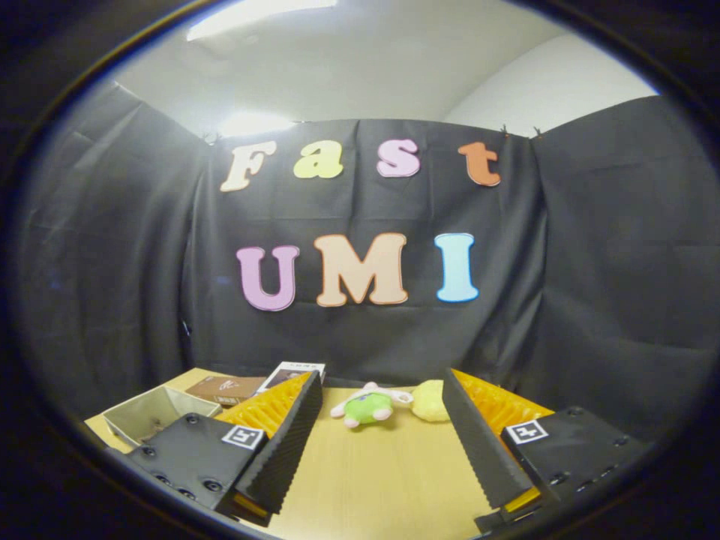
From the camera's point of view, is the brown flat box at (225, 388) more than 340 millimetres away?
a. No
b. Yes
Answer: b. Yes
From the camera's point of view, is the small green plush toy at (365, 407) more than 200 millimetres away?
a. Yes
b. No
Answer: a. Yes
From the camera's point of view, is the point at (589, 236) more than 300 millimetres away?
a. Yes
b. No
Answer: a. Yes
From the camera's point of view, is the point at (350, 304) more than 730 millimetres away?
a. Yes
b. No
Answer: a. Yes
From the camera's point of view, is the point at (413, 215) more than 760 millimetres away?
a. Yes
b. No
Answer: a. Yes
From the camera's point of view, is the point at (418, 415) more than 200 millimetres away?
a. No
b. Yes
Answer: b. Yes
